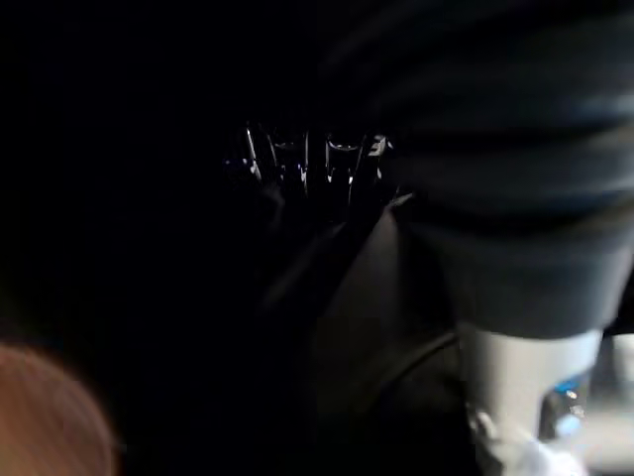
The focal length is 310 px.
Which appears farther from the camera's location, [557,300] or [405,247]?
[405,247]

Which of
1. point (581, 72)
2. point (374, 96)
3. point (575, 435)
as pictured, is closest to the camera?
point (581, 72)

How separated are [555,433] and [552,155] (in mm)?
73

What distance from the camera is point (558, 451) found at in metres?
0.112

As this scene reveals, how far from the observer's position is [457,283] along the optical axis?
71 millimetres

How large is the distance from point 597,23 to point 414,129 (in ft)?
0.097

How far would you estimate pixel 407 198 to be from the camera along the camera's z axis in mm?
72

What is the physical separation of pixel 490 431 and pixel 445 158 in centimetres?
7.3

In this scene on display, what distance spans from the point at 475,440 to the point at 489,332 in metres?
0.038

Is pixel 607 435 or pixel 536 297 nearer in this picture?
pixel 536 297

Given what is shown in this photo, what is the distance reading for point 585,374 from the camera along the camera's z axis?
69 millimetres

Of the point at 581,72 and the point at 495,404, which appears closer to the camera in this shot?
the point at 581,72

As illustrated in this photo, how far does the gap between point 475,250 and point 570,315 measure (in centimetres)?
2.3

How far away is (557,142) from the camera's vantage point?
0.055 m

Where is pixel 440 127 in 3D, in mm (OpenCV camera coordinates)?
(23, -25, 61)

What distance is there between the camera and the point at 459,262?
0.067 meters

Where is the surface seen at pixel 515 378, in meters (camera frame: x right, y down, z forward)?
(0.046, 0.029, 0.074)

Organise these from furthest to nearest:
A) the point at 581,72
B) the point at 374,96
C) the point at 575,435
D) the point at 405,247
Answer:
the point at 405,247 > the point at 575,435 > the point at 374,96 > the point at 581,72

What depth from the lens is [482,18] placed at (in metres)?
0.045

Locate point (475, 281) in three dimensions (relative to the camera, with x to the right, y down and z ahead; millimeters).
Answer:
(33, 6, 68)

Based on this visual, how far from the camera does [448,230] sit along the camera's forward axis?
6.6cm

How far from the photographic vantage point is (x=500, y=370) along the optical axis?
75 millimetres
